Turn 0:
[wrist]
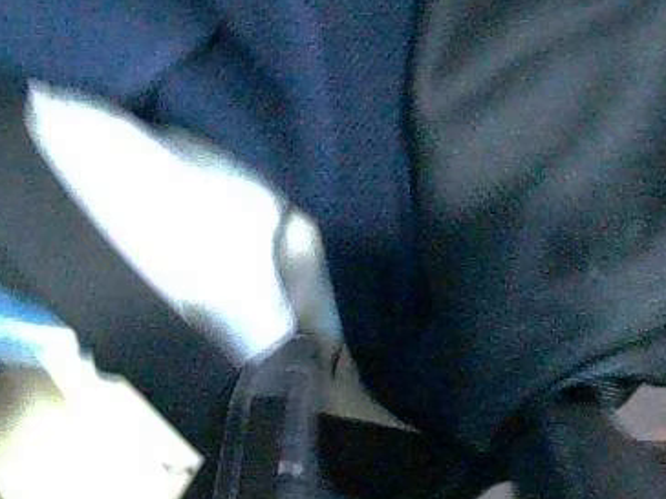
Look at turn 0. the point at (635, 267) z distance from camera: 97 millimetres
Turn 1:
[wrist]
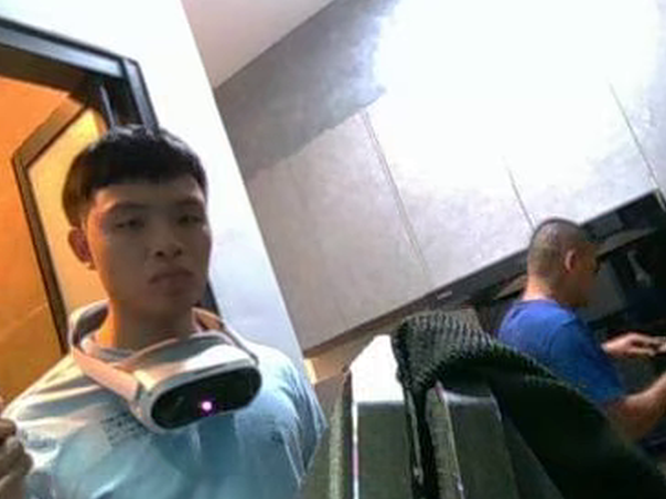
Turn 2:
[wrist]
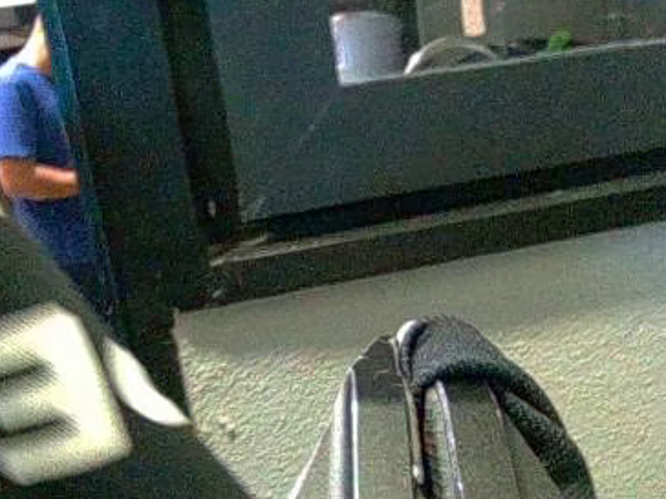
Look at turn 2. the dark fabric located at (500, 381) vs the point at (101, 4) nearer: the dark fabric located at (500, 381)
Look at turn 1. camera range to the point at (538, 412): 105 millimetres
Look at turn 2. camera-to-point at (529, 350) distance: 457 millimetres
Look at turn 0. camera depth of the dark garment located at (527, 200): 99 millimetres
